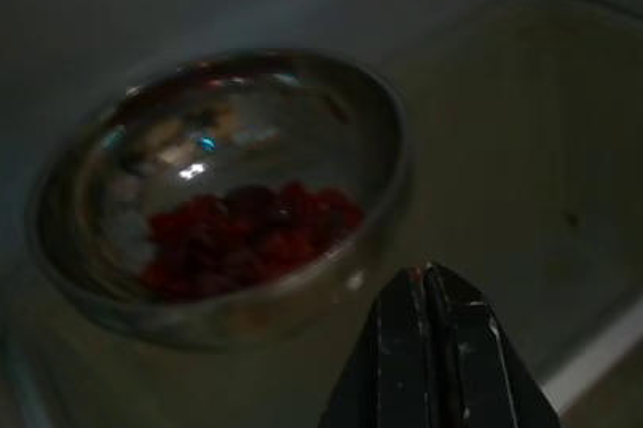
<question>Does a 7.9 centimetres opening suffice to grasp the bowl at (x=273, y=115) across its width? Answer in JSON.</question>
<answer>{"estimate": false}</answer>
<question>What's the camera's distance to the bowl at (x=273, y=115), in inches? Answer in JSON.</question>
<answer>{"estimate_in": 13.2}</answer>
